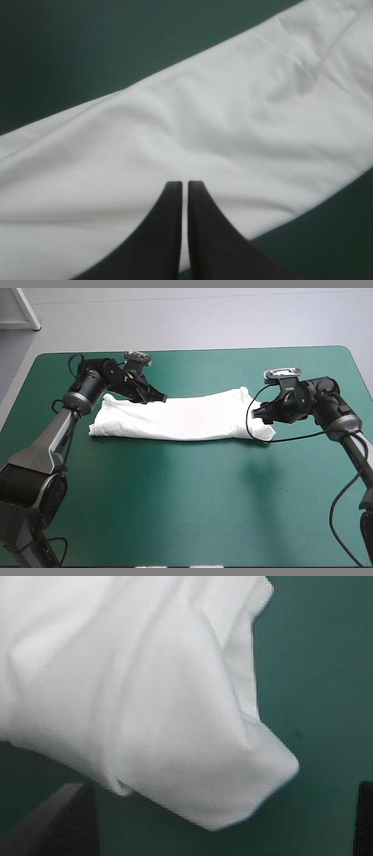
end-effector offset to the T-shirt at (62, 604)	left by 2.8 in / up by 0.7 in / forward by 5.4 in
